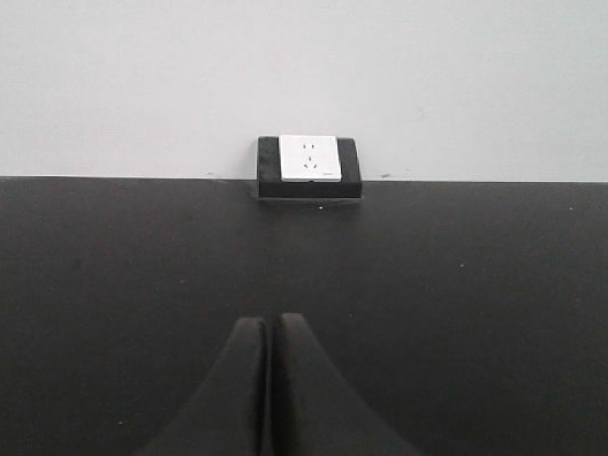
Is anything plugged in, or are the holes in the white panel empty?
Empty, nothing plugged in
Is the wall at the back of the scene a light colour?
Yes, the wall at the back is a light colour.
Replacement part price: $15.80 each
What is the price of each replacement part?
Each replacement part costs $15.80.
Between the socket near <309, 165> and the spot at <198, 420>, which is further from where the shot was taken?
The socket near <309, 165>
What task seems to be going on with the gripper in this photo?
Possibly approaching a power outlet
